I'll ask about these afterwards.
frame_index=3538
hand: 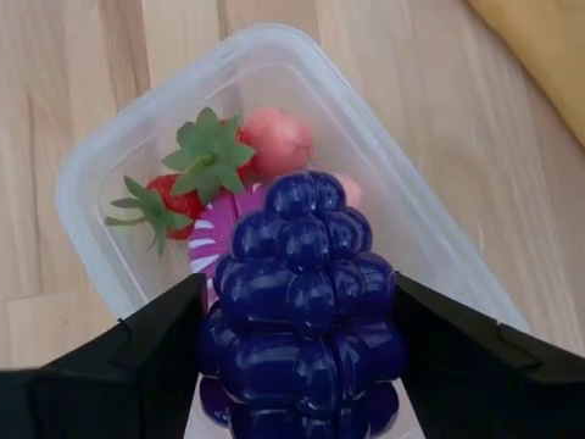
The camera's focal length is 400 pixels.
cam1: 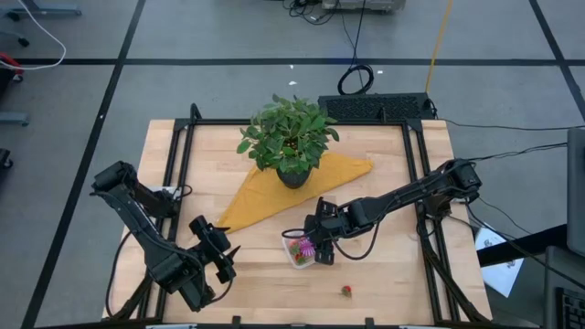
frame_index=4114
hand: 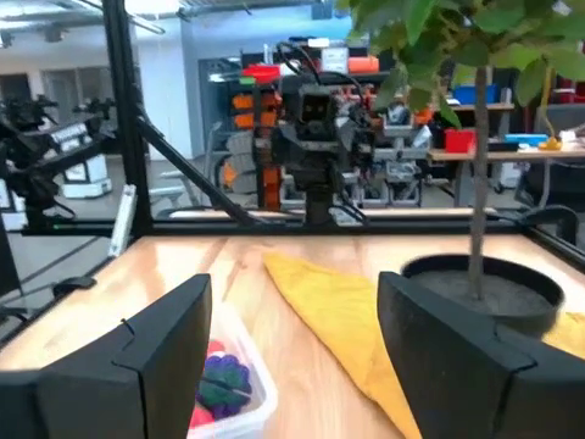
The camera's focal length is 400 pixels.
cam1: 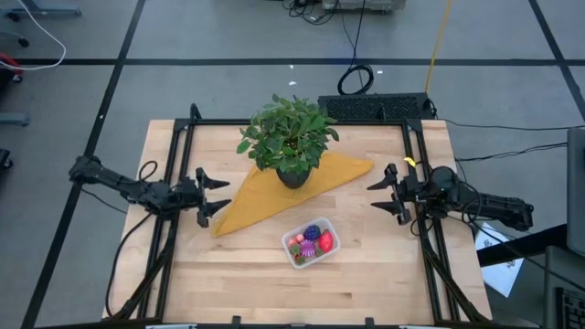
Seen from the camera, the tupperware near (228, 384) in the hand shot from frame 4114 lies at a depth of 28.7 centimetres.
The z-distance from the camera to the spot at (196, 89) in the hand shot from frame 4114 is 521.7 centimetres.
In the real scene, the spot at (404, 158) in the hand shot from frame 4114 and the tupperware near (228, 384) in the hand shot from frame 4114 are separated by 211.5 centimetres, point to point.
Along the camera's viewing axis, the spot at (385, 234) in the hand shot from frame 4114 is 76.1 centimetres out.
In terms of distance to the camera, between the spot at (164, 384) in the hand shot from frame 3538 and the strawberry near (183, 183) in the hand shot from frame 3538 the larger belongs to the strawberry near (183, 183) in the hand shot from frame 3538.
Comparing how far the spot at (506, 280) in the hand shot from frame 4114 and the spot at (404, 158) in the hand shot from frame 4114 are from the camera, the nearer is the spot at (506, 280) in the hand shot from frame 4114.
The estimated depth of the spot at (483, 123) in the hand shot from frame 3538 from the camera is 20.1 centimetres.
